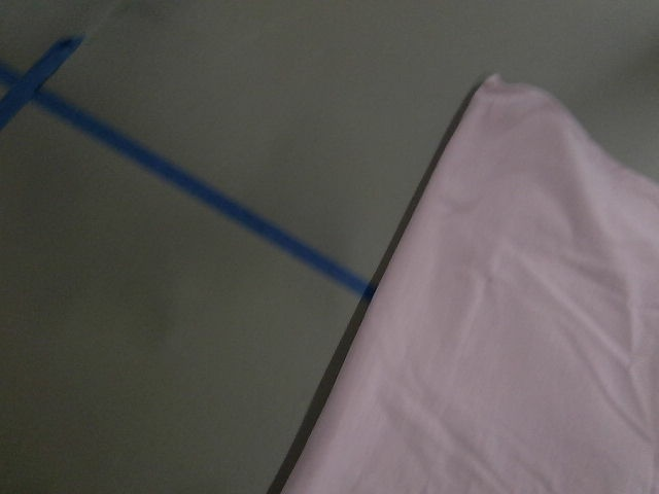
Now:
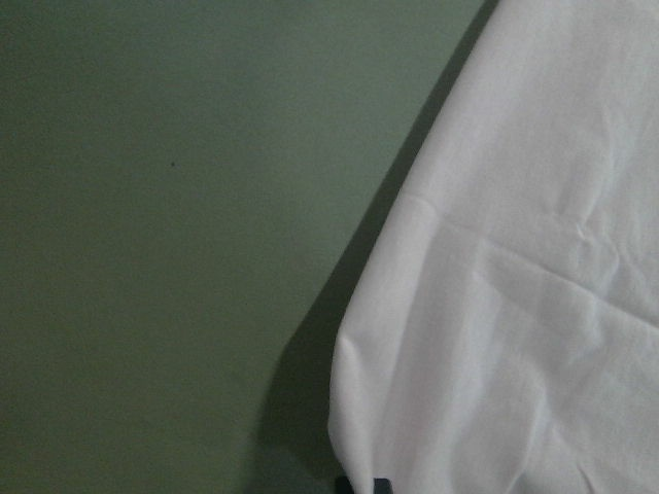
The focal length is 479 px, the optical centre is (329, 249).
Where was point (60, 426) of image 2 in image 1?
out of view
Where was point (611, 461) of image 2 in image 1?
out of view
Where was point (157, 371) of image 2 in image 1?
out of view
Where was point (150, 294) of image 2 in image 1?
out of view
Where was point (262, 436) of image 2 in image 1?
out of view
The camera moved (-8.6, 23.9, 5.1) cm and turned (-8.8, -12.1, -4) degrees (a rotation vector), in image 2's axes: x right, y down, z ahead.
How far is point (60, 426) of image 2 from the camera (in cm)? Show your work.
Same point in image 1: out of view, so can't triangulate
Depth ≈ 16.6 cm
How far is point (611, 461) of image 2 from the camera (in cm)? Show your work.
Same point in image 1: out of view, so can't triangulate
Depth ≈ 17.9 cm
